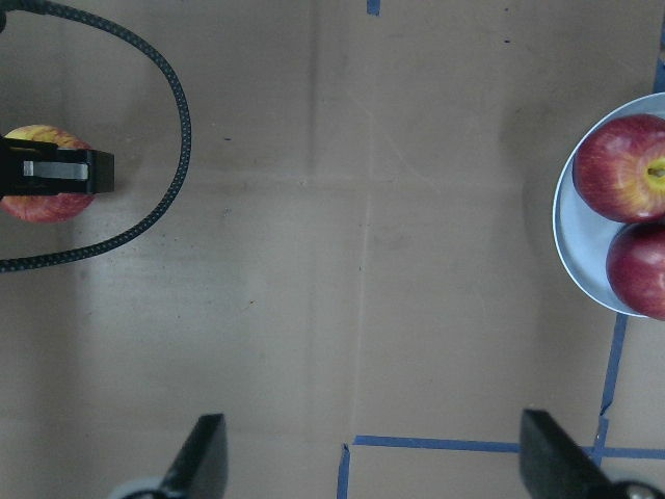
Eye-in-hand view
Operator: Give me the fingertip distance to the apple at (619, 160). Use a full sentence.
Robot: From the end effector fingertips to the apple at (619, 160) it is 11.1 in.
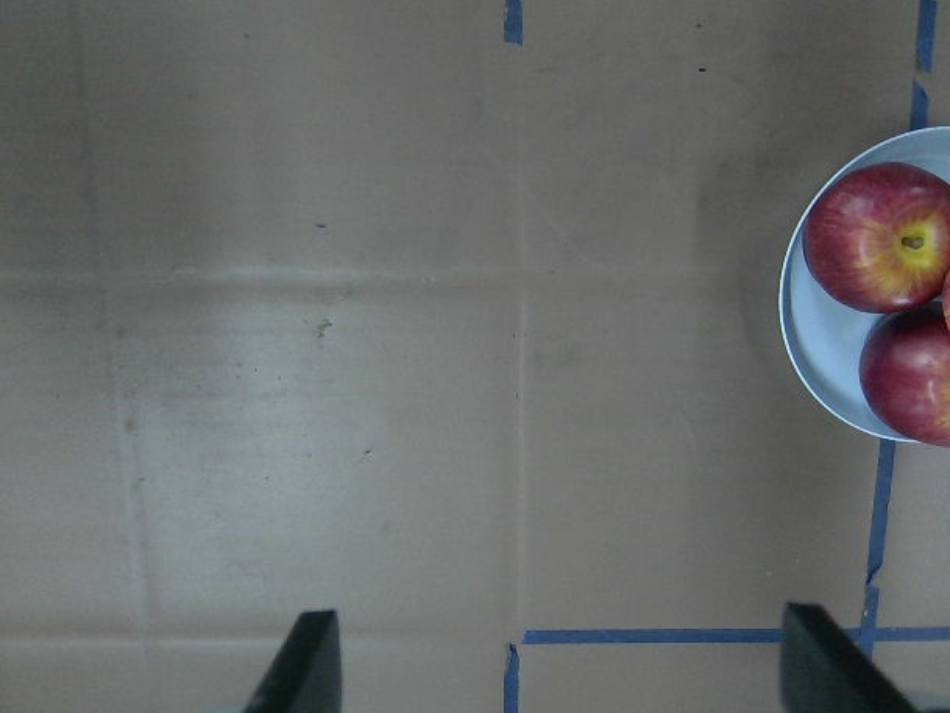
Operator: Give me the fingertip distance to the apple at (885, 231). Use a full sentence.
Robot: From the end effector fingertips to the apple at (885, 231) it is 11.7 in.
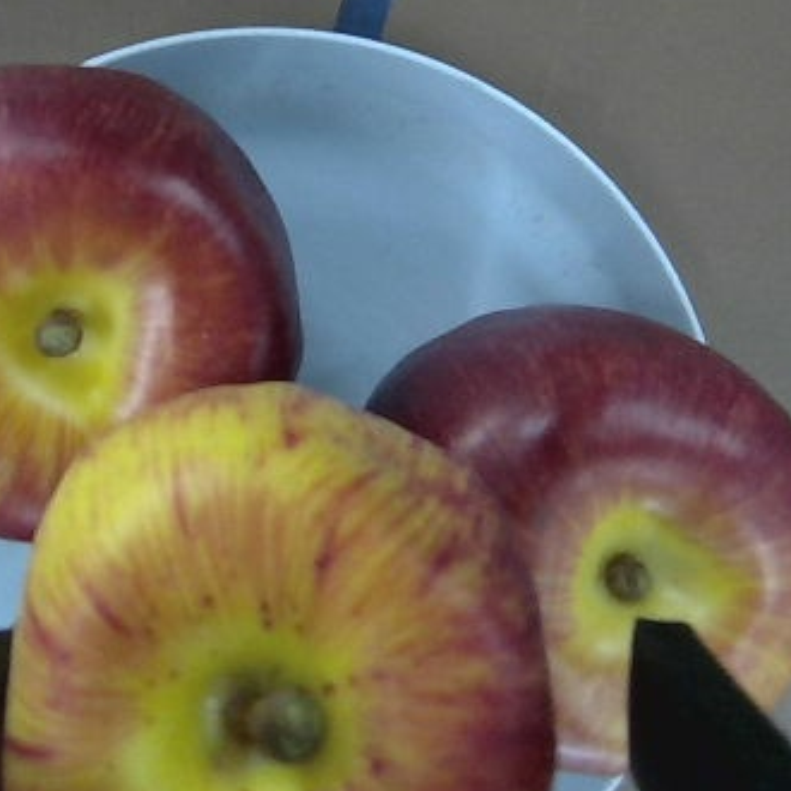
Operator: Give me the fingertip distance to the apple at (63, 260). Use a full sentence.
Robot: From the end effector fingertips to the apple at (63, 260) it is 2.8 in.
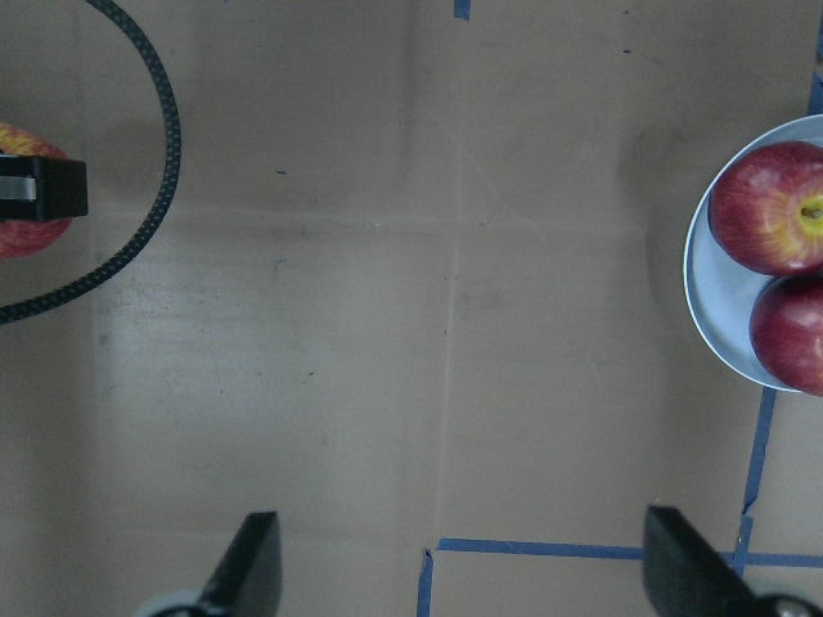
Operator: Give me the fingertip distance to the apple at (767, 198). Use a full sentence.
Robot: From the end effector fingertips to the apple at (767, 198) it is 11.1 in.
